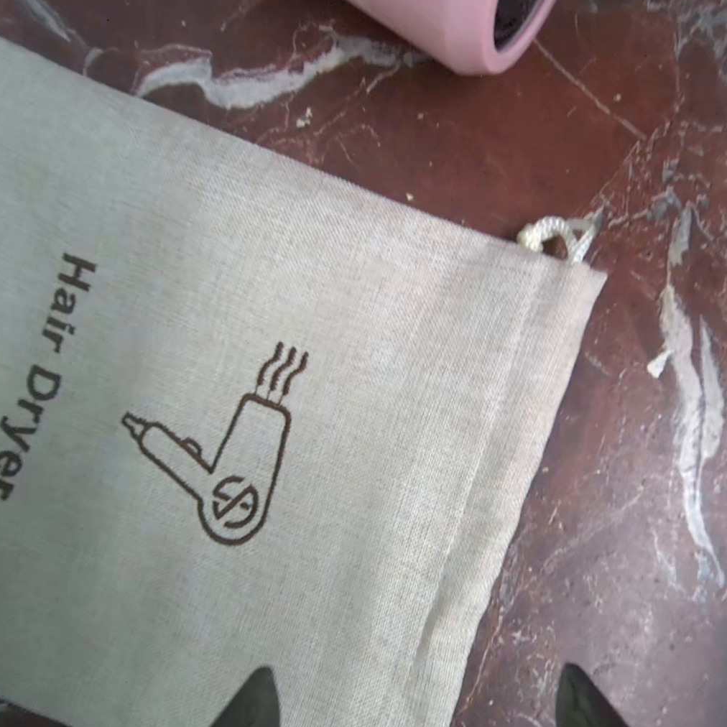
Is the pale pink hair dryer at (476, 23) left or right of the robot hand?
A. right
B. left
A
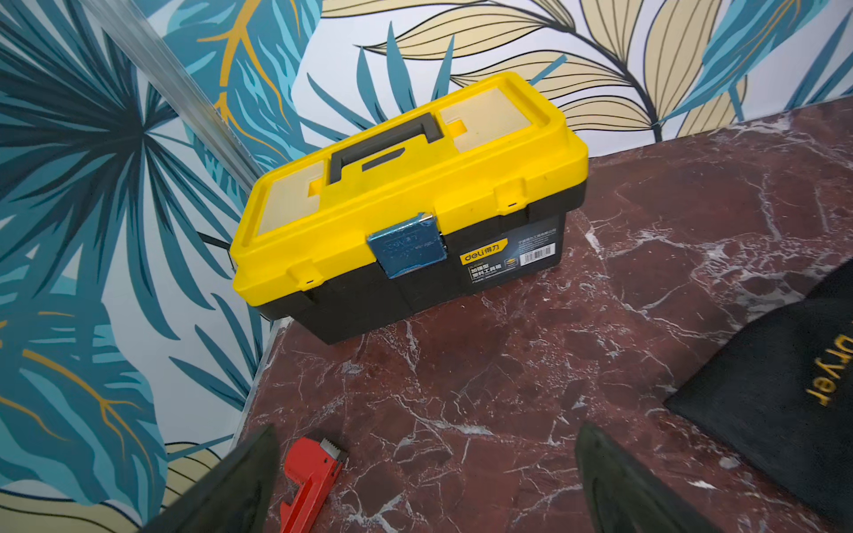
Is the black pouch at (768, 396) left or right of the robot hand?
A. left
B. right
B
